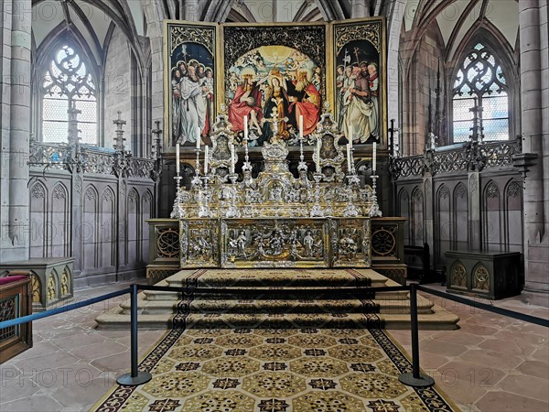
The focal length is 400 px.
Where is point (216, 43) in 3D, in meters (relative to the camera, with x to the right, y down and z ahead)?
(-1.35, -3.78, 9.32)

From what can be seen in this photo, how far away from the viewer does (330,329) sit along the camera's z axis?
19.2 feet

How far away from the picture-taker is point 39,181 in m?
9.15

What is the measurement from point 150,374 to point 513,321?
5467 millimetres

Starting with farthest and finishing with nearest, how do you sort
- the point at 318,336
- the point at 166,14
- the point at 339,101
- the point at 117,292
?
the point at 166,14 → the point at 339,101 → the point at 318,336 → the point at 117,292

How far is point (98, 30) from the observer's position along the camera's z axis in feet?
57.9

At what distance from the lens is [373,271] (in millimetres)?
7461

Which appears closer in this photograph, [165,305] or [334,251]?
[165,305]

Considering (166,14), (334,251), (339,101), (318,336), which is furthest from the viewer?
(166,14)

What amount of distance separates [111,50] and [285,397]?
717 inches

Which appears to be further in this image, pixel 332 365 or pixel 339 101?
pixel 339 101

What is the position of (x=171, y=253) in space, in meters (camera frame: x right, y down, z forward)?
(-2.11, 0.97, 8.20)

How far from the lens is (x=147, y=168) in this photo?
446 inches

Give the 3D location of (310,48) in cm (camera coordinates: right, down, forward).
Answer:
(84, -369, 935)

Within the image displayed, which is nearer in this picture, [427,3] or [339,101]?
[339,101]

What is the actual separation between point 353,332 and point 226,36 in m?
7.22

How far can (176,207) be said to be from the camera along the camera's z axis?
8.06 meters

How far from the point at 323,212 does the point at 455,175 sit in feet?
13.9

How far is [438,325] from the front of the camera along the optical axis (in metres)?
5.85

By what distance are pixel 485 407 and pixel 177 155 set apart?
648 centimetres

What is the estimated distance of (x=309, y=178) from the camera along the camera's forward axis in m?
9.57

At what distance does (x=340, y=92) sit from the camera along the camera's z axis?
919cm

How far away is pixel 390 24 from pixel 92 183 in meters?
9.38
